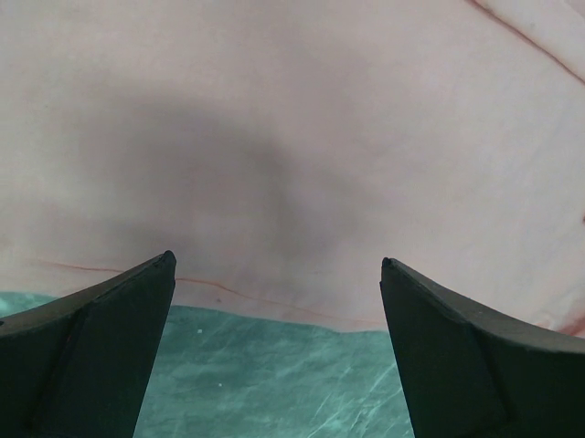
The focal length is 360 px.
required lateral move for the marble at <234, 376>:
left
